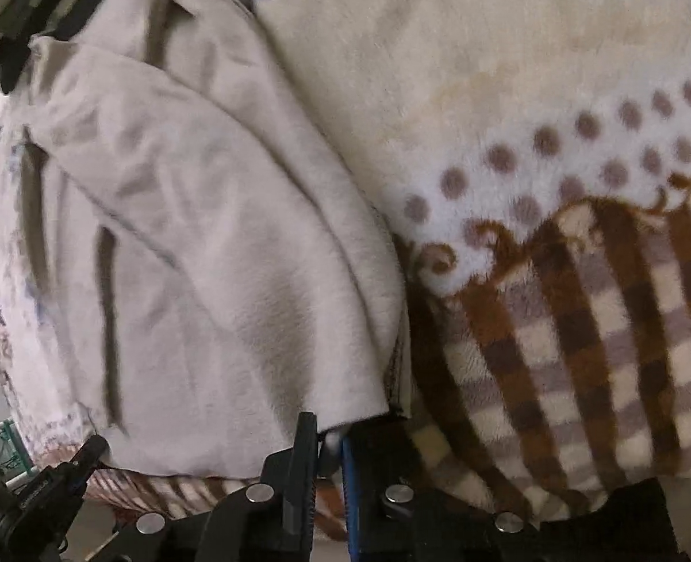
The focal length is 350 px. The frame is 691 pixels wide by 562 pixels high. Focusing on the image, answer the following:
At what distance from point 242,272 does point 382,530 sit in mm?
98

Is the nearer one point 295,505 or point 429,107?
point 295,505

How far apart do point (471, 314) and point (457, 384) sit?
2.9 centimetres

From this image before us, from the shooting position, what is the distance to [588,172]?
0.096 meters

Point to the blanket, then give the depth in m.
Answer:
(590,241), 0.100 m

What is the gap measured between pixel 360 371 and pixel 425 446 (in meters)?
0.049

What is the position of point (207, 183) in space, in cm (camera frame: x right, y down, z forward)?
(-5.8, -4.3, 13.9)

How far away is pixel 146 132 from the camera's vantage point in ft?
0.481

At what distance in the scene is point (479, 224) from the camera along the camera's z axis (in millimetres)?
116

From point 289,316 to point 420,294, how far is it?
4.9 centimetres

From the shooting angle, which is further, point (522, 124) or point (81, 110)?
point (81, 110)

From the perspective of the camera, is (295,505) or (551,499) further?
(551,499)

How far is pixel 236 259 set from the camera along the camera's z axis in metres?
0.129

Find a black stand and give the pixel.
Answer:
[15, 512]

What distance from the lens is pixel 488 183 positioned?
0.112 metres

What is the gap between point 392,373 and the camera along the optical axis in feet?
0.393

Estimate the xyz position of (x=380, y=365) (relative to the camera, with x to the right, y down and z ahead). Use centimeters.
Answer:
(1.2, 2.8, 11.6)

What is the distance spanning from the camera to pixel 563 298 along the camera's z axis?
0.352 ft

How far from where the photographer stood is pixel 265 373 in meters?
0.124
